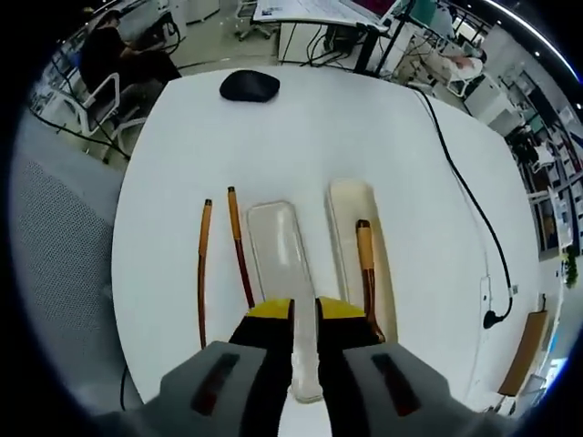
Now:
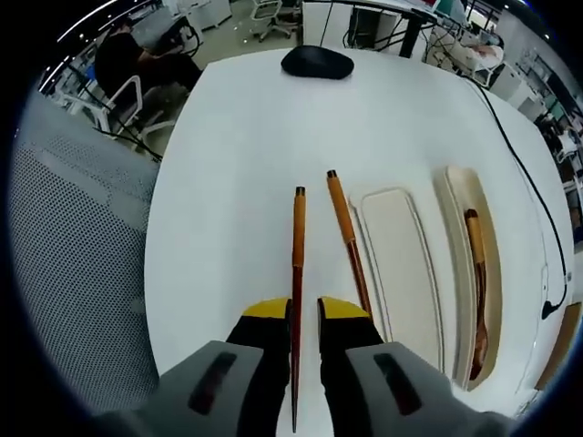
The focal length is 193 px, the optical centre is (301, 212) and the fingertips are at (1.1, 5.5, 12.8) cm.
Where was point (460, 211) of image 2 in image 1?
[339, 222]
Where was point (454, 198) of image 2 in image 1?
[332, 209]
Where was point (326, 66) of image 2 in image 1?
[254, 90]
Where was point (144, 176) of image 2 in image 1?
[111, 180]
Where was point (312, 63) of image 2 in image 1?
[243, 88]
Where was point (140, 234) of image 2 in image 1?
[108, 226]
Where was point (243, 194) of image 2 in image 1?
[175, 202]
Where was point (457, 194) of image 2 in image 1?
[341, 206]
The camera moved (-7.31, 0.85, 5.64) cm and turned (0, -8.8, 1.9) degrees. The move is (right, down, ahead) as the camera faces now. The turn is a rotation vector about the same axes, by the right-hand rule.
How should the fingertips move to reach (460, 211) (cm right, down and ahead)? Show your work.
Same point in image 1: (339, 222)
Lens distortion: too large to triangulate
Depth by eye ≈ 13.4 cm
Right of the camera ≈ 14.8 cm
Down from the camera ≈ -0.1 cm
From the fingertips = (right, down, depth) − fingertips = (14.8, -0.1, 13.4) − (1.1, 5.5, 12.8) = (13.7, -5.6, 0.6) cm
Would closing now pinch that exact spot? no
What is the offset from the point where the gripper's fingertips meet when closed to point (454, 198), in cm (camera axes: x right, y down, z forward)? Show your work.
Same point in image 1: (332, 209)
Lens distortion: too large to triangulate
Depth by eye ≈ 14.1 cm
Right of the camera ≈ 14.6 cm
Down from the camera ≈ -1.4 cm
From the fingertips = (right, down, depth) − fingertips = (14.6, -1.4, 14.1) − (1.1, 5.5, 12.8) = (13.5, -6.9, 1.3) cm
Would closing now pinch that exact spot? no
